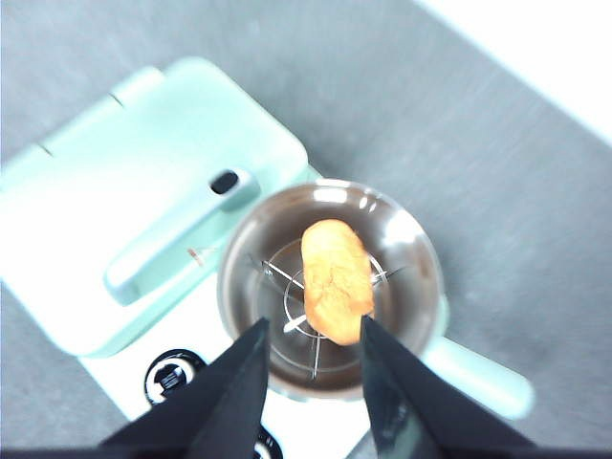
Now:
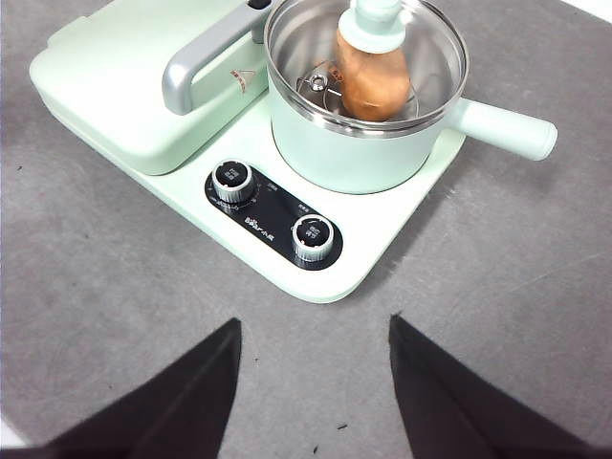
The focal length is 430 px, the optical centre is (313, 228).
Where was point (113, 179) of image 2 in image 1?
hidden
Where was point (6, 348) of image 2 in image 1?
out of view
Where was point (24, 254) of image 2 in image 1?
out of view
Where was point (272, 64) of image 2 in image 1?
[215, 300]
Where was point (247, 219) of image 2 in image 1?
hidden
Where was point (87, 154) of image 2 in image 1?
hidden
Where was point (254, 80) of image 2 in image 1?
[214, 256]
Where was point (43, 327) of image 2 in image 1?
out of view
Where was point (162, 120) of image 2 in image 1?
[100, 313]
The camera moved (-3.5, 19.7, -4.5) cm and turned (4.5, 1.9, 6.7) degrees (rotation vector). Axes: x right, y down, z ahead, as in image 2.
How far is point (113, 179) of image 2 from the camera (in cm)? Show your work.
Same point in image 1: hidden, so can't triangulate
Depth by eye ≈ 43.7 cm
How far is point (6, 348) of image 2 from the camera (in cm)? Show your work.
Same point in image 1: out of view, so can't triangulate
Depth by eye ≈ 35.9 cm
